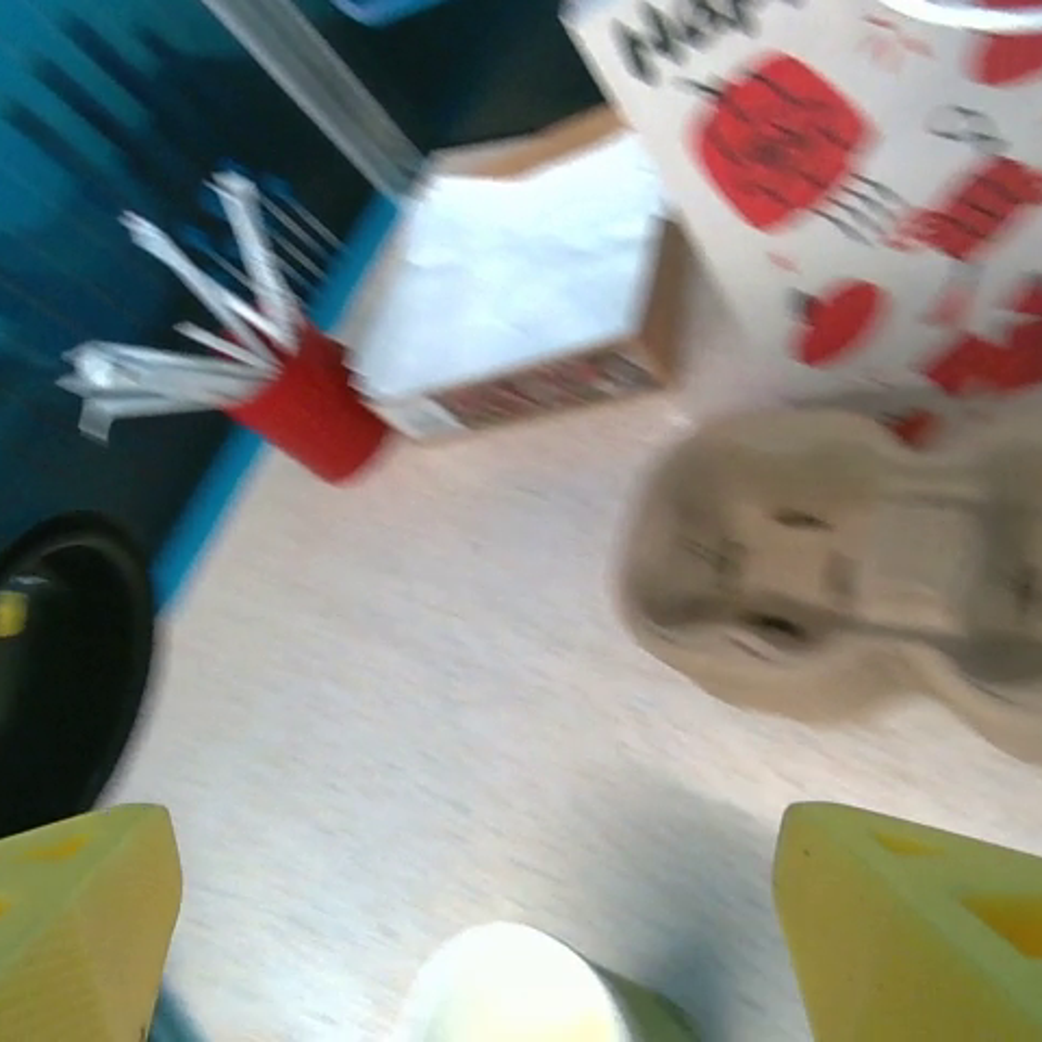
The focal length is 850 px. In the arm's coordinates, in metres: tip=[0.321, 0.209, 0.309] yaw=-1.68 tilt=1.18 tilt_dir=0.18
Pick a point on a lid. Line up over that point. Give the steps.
Lid: at (3, 695)
Spot straight below the gripper: below the image
Error right in the image ≈ -0.147 m
Error up in the image ≈ 0.062 m
Image right, in the arm's axes = (cos(yaw), sin(yaw)) = (cos(-1.68), sin(-1.68)) = (-0.109, -0.994)
Image up, in the arm's axes = (-sin(yaw), cos(yaw)) = (0.994, -0.109)
Move = error right × image right + error up × image up = -0.147 × (-0.109, -0.994) + 0.062 × (0.994, -0.109) = (0.078, 0.139) m
Goal = tip + move = (0.321, 0.209) + (0.078, 0.139) = (0.399, 0.348) m
Length of the move = √(0.078² + 0.139²) = 0.159 m
Already lined up (within 0.02 m)? 0.159 ≥ 0.02, so no
